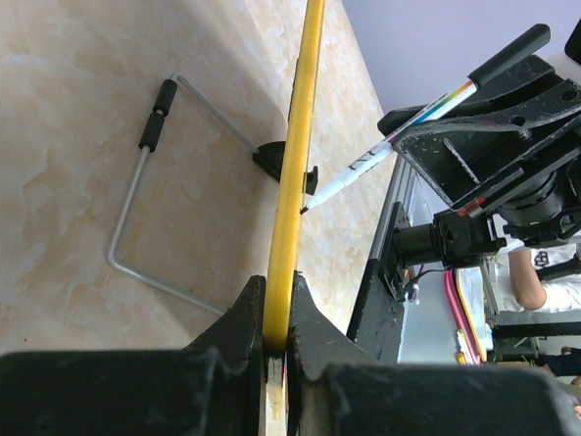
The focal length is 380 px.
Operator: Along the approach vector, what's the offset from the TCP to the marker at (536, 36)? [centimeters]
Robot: 12.8 cm.
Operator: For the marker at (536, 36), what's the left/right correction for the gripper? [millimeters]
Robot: 136 mm right.
